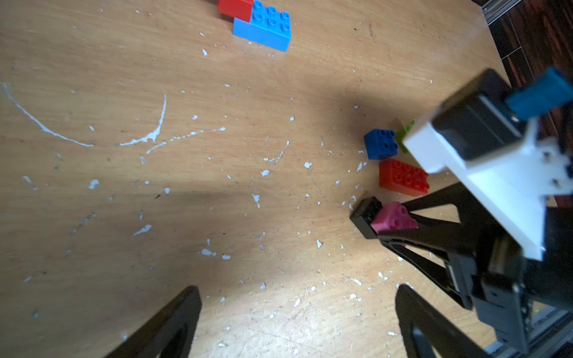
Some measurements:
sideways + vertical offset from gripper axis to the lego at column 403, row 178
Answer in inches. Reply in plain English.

To line the gripper up with the lego at column 403, row 178 in its own frame, it should move 5.3 inches to the right and 0.8 inches down.

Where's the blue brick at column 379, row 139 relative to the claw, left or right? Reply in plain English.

To line up with the blue brick at column 379, row 139, the gripper must shift right.

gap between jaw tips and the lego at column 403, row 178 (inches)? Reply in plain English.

From the end effector fingertips to the lego at column 403, row 178 it is 8.3 inches.

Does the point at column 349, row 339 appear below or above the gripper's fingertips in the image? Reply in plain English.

The point at column 349, row 339 appears below the gripper's fingertips in the image.

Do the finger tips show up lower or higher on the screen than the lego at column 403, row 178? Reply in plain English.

The finger tips are lower in the photo.

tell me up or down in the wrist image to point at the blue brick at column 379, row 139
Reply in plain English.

The gripper, to aim squarely at the blue brick at column 379, row 139, must move in the image up.

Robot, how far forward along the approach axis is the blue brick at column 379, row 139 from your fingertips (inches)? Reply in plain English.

The fingertips would draw level with the blue brick at column 379, row 139 after a forward move of 7.2 inches.

